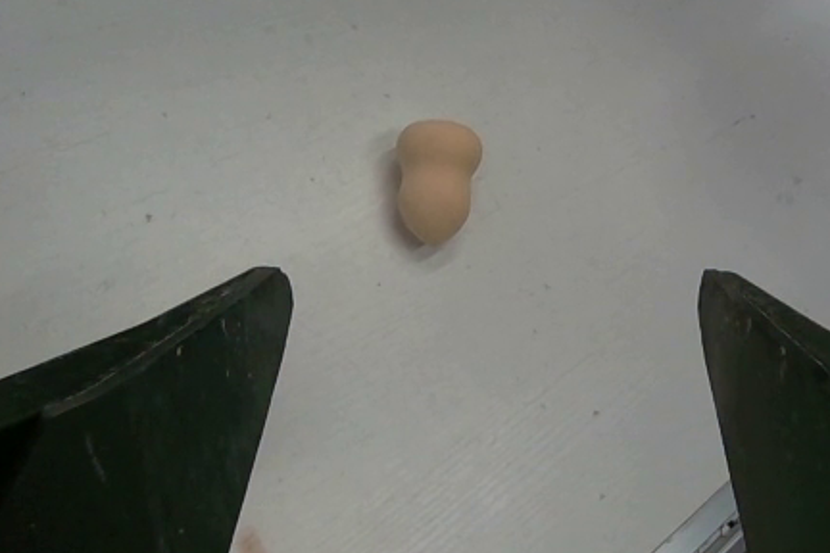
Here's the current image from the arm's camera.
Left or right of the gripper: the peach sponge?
left
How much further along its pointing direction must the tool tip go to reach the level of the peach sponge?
13.6 centimeters
